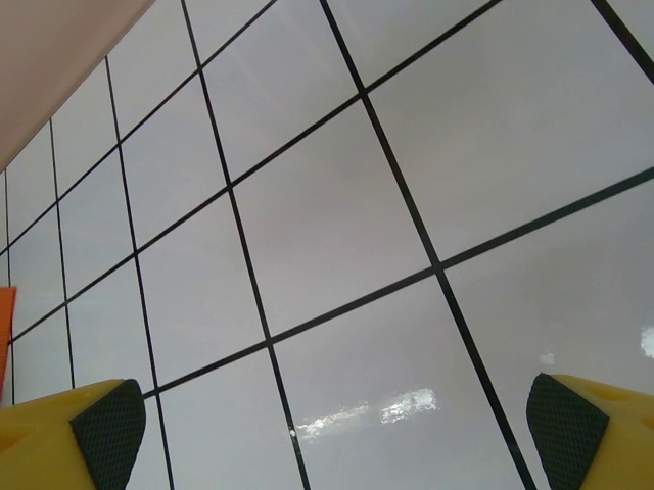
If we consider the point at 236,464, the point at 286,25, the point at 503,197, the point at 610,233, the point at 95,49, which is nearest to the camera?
the point at 610,233

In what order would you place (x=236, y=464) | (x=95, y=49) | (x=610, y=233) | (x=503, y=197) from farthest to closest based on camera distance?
(x=95, y=49)
(x=236, y=464)
(x=503, y=197)
(x=610, y=233)

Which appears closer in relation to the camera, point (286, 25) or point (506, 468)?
point (506, 468)

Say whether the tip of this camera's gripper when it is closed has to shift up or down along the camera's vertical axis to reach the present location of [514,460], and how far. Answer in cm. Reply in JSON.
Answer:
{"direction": "down", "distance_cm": 4.6}

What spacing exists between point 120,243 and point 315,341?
19.1cm

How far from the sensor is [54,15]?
0.35 m

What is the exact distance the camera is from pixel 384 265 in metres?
0.19

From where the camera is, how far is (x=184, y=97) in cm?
29.1

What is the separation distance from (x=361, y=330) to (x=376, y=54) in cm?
14.2

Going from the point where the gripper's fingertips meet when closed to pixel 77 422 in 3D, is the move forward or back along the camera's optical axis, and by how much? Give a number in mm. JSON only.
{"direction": "back", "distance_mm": 21}

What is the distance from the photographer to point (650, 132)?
14.4cm

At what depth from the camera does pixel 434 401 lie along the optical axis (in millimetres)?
169

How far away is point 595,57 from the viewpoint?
156 mm

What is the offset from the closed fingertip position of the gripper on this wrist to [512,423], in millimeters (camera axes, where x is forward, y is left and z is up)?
(60, -69, -32)

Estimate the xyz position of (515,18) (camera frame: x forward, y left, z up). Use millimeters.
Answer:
(175, -83, 101)

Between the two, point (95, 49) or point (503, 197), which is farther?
point (95, 49)

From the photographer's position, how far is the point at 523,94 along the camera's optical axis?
168 mm

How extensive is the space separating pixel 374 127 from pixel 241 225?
9.7 centimetres

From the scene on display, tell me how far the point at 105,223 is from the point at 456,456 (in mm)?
299

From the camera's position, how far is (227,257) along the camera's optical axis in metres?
0.24

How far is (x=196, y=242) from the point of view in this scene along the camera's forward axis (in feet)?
0.86

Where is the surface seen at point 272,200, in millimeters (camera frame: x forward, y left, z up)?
(233, 31, 28)

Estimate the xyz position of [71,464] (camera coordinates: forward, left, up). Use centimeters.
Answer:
(7.0, 4.5, -3.8)

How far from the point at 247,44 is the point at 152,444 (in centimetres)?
26.7

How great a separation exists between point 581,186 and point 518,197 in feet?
0.07

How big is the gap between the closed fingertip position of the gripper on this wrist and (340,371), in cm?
10.4

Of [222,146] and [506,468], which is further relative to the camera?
[222,146]
